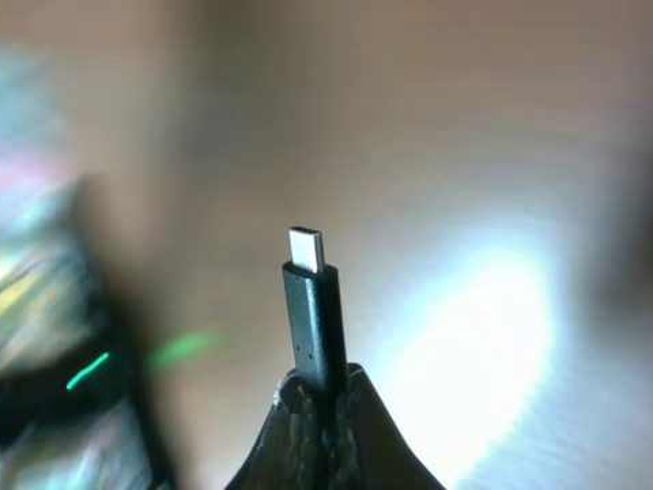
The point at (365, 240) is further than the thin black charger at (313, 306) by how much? 8.1 cm.
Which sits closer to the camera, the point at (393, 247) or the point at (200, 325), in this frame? The point at (393, 247).
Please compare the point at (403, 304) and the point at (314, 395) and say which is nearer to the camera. The point at (314, 395).
